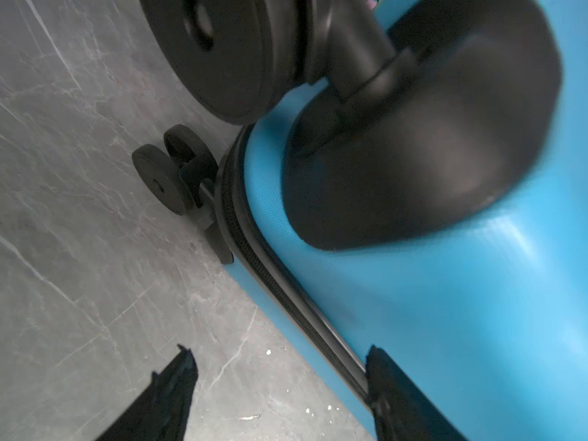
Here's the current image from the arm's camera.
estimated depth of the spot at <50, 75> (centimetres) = 19.6
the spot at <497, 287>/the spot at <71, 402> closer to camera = spot at <497, 287>
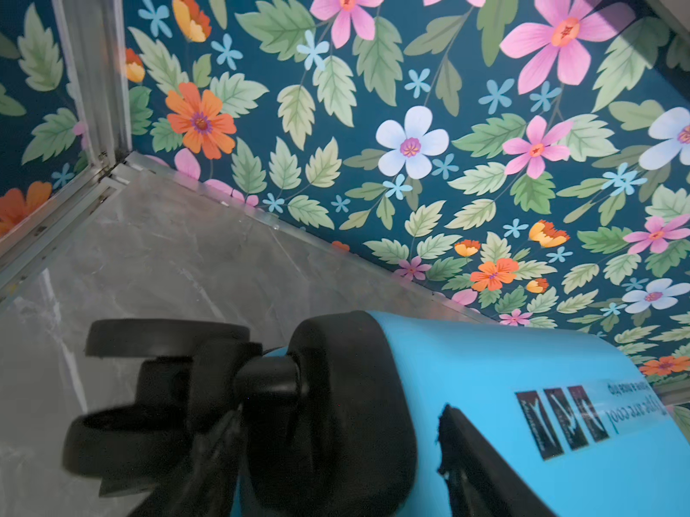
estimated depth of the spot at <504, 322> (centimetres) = 58.8
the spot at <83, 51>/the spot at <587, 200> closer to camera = spot at <83, 51>
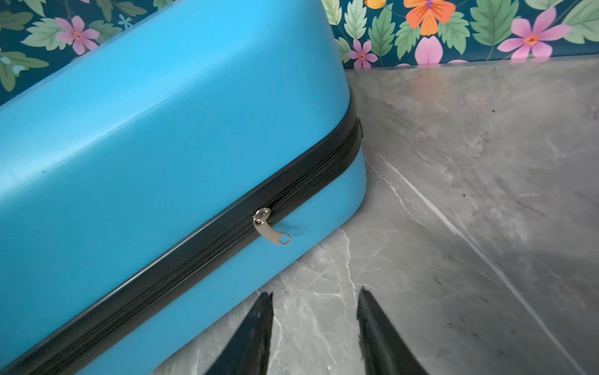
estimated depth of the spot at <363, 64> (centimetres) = 43.3
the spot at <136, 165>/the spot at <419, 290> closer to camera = spot at <136, 165>
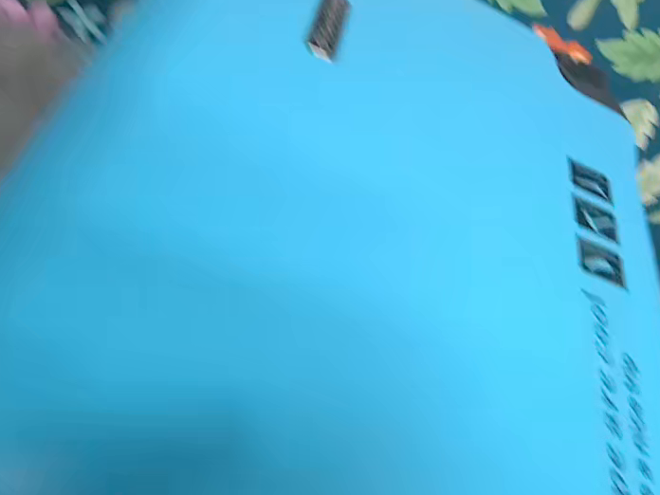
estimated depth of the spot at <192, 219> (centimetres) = 22.4
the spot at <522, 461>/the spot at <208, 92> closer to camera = spot at <522, 461>
